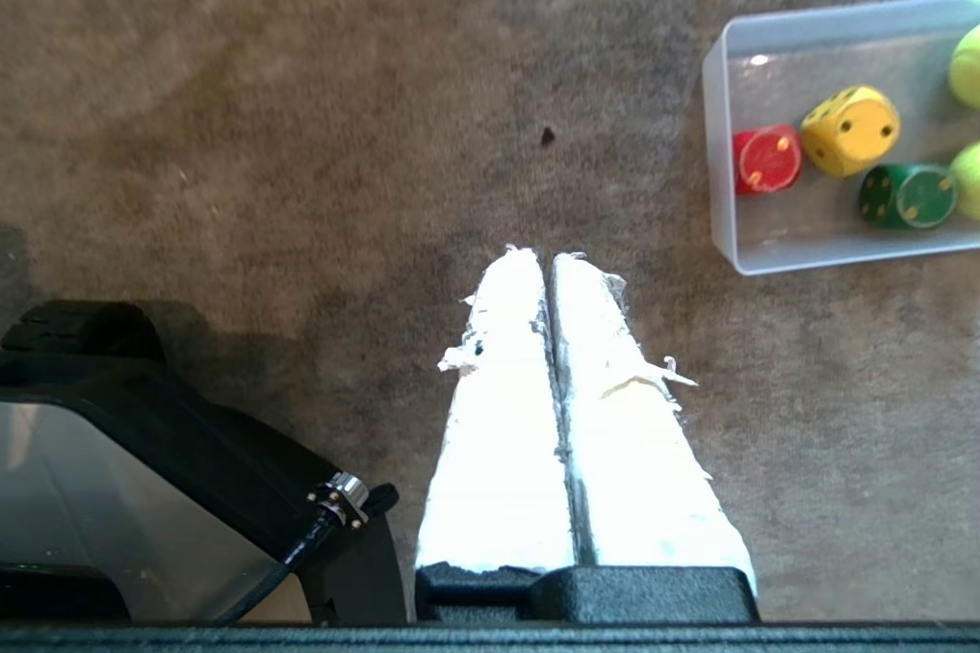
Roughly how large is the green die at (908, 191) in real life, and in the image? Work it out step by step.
Real size: about 4.7 cm
Edges: (908, 165), (908, 228)
Size in pixels = 228 - 165 = 63 px
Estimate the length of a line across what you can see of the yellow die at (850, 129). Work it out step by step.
Real size: about 5.8 cm
Edges: (829, 98), (873, 164)
Size in pixels = sqrt((873 - 829)^2 + (164 - 98)^2) = 79 px
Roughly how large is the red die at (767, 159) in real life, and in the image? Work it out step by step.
Real size: about 4.9 cm
Edges: (735, 161), (801, 157)
Size in pixels = sqrt((801 - 735)^2 + (161 - 157)^2) = 66 px
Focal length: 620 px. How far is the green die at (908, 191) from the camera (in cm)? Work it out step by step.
Depth = focal length * real size / size in pixels = 620 * 4.7 / 63 = 46.3 cm
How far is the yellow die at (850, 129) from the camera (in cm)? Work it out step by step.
Depth = focal length * real size / size in pixels = 620 * 5.8 / 79 = 45.5 cm
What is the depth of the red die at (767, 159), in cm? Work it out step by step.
Depth = focal length * real size / size in pixels = 620 * 4.9 / 66 = 46.0 cm
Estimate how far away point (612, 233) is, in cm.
51.5
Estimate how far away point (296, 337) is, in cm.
54.1
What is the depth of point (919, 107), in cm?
48.6
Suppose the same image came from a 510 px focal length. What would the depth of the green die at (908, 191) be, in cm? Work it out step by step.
Depth = focal length * real size / size in pixels = 510 * 4.7 / 63 = 38.0 cm
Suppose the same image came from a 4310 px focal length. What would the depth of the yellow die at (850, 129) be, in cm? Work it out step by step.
Depth = focal length * real size / size in pixels = 4310 * 5.8 / 79 = 316.4 cm
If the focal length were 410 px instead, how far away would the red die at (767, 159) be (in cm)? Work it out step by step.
Depth = focal length * real size / size in pixels = 410 * 4.9 / 66 = 30.4 cm
